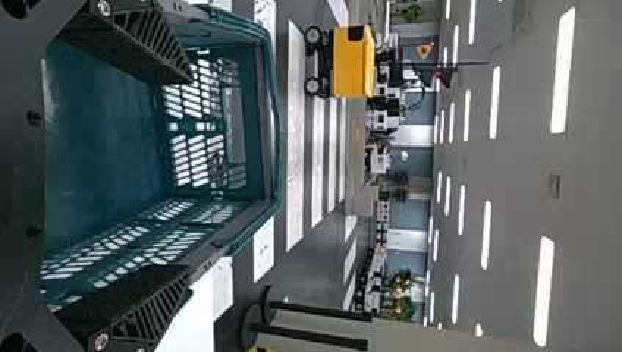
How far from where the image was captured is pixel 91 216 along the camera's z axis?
308 mm

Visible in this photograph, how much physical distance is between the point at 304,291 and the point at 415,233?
1119.1cm

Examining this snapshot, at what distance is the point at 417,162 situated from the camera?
13673mm

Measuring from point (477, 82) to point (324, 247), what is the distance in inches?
201.25

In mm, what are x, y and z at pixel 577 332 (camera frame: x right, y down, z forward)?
(2427, 1442, 2881)

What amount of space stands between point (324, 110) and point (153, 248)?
4.308 meters

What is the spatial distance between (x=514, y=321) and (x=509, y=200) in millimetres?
1699

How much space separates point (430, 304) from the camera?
36.806 feet

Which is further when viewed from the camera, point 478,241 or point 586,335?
point 478,241

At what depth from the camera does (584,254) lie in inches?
110.79

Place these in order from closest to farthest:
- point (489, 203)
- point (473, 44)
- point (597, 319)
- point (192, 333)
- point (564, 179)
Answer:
point (192, 333), point (597, 319), point (564, 179), point (489, 203), point (473, 44)

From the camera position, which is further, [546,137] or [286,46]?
[546,137]

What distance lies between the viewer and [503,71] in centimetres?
526.3

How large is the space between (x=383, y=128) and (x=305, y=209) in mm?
5794

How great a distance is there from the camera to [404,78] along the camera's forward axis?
10.364 metres

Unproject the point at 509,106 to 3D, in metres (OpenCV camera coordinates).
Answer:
(3.070, -1.057, 4.882)

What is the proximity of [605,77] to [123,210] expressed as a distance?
3657mm

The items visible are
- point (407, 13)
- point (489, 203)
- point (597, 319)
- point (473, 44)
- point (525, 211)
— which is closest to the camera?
point (597, 319)

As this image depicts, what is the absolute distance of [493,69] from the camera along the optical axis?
580.7 cm

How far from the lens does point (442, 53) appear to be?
11.906 meters

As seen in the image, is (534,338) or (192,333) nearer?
(192,333)

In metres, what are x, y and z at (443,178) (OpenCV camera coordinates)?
(4.612, 0.128, 11.050)

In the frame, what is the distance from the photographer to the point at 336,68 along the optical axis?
3.434m
